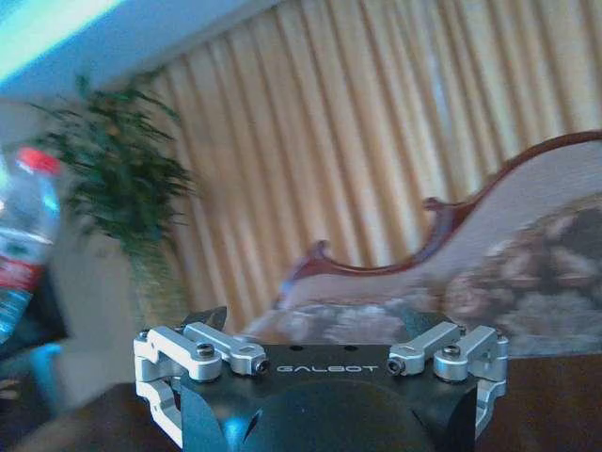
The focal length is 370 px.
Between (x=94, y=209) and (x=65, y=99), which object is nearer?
(x=94, y=209)

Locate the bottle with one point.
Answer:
[23,240]

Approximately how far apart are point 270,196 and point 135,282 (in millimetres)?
988

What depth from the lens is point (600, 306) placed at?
1.130m

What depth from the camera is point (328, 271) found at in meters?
1.815

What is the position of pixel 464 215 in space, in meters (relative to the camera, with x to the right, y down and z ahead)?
(0.722, -0.058, 1.577)

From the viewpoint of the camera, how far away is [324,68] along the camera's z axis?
2225 mm

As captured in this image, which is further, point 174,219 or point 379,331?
point 174,219

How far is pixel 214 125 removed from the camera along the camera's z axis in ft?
8.431

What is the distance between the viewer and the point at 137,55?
2.310 m

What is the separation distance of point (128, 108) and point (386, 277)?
1.707 meters

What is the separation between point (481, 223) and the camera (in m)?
1.515

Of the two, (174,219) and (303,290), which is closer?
(303,290)

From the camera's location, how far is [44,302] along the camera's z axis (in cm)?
214.0

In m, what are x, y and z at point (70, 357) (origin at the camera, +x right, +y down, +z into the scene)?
(-1.491, 0.849, 2.405)

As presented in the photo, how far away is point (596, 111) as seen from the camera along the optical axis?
178.0 centimetres

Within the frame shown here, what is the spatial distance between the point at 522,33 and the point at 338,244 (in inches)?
58.63

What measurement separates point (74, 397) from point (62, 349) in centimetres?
31.4
